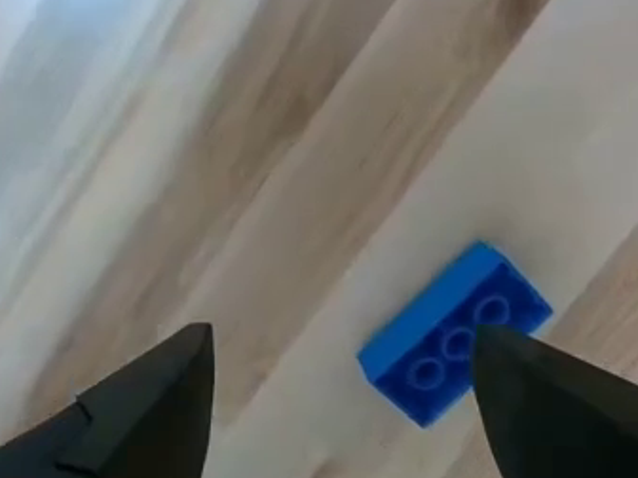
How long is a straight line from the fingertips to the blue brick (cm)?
11.9
